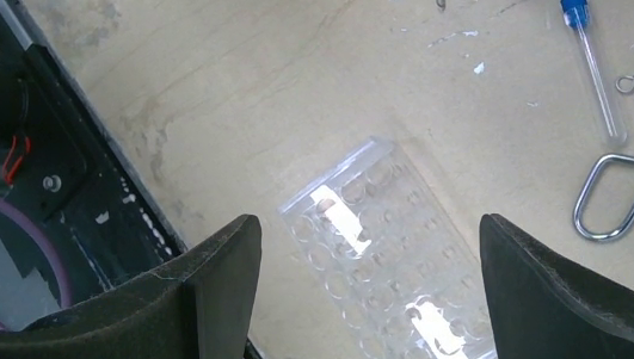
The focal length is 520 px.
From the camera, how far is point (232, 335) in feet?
0.397

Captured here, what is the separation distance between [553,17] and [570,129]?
0.063m

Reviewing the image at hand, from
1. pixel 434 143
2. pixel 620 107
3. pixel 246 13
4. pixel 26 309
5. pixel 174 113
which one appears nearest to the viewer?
pixel 620 107

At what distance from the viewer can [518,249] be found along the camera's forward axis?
107 mm

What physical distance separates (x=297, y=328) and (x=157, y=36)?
9.37 inches

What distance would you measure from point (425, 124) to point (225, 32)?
162 mm

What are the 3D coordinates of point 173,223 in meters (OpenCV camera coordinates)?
(-0.102, 0.032, 0.390)

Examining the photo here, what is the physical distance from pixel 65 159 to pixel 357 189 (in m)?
0.241

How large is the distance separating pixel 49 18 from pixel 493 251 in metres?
0.448

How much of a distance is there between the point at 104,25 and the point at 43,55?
6.7cm

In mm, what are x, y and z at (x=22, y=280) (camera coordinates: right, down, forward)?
(-238, 82, 450)

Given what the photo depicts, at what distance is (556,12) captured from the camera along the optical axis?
10.69 inches

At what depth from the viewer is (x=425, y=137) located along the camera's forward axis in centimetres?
30.5

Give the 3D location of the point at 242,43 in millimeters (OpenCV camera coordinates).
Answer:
(-50, -95, 366)

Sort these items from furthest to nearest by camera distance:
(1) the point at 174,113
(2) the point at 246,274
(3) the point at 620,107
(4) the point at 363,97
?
(1) the point at 174,113
(4) the point at 363,97
(3) the point at 620,107
(2) the point at 246,274

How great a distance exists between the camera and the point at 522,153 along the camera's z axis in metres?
0.279

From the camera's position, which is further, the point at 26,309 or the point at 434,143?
the point at 26,309

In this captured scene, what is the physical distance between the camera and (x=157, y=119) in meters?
0.399

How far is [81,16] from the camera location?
1.433 ft

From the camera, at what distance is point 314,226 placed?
33.8cm

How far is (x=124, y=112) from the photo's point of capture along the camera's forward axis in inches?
16.31

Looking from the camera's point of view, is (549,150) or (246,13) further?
(246,13)

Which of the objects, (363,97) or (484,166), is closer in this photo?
(484,166)
